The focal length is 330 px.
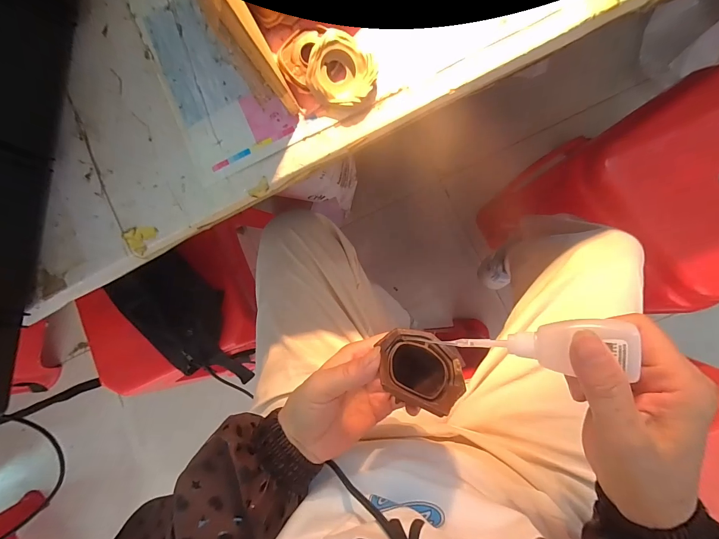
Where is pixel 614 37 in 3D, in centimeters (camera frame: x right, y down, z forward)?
(65.4, -59.6, 85.1)

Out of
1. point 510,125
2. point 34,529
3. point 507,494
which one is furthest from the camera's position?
point 34,529

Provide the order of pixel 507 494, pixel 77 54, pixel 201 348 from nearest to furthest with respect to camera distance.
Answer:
pixel 507 494, pixel 77 54, pixel 201 348

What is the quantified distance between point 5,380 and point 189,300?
0.801ft

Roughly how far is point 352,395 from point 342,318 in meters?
0.139

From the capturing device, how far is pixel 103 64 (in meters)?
0.288

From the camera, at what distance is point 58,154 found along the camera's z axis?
0.286m

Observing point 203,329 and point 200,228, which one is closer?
point 200,228

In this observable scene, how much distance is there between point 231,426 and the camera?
0.260 metres

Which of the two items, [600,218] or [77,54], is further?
[600,218]

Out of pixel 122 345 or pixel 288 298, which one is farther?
pixel 122 345

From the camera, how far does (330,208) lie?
38.04 inches

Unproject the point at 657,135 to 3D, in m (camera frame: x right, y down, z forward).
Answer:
(0.430, -0.193, 0.478)

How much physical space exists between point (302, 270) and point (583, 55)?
3.202 feet

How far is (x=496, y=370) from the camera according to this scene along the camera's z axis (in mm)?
397

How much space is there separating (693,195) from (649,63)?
65.3 cm

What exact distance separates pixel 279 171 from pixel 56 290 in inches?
8.60

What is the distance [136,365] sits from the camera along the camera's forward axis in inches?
24.53

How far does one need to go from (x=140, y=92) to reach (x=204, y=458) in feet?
0.997

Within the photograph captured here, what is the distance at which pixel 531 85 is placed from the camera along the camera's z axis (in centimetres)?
89.5

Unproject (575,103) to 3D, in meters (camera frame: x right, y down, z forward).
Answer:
(0.596, -0.460, 0.916)

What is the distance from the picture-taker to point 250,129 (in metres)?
0.269

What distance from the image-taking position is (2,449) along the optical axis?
1.287 m
